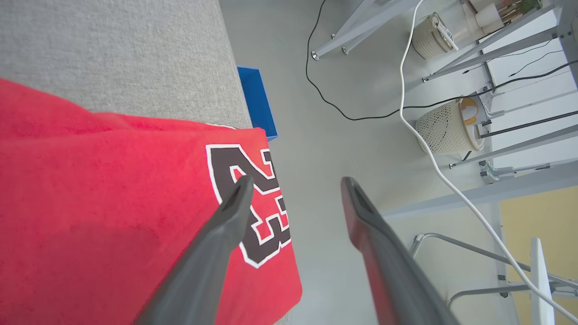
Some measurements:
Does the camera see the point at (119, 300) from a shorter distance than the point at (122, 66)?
yes
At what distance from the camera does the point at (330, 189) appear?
906 mm
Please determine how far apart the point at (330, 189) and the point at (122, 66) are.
829 mm
